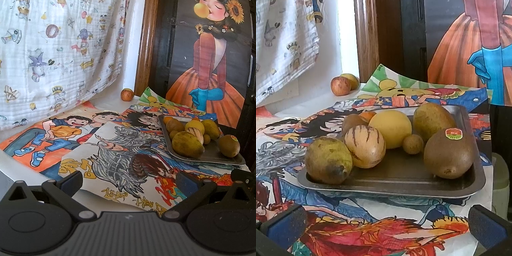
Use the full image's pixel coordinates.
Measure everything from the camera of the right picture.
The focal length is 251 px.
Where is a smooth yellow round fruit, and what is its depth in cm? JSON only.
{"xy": [391, 128], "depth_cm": 32.9}
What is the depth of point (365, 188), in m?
0.24
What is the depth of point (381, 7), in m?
0.75
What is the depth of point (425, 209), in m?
0.22
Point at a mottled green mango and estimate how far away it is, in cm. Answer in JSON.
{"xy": [328, 160], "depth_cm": 24.5}
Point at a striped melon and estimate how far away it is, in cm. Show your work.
Location: (365, 146)
Edge pixels: (357, 125), (375, 165)
Apparent size = √((375 − 357)² + (165 − 125)²) = 44 px
True size ≈ 5.2 cm
Depth = focal length × true size ÷ apparent size = 251 × 5.2 ÷ 44 = 29.7 cm
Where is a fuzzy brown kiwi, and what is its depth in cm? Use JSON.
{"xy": [449, 154], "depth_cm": 24.7}
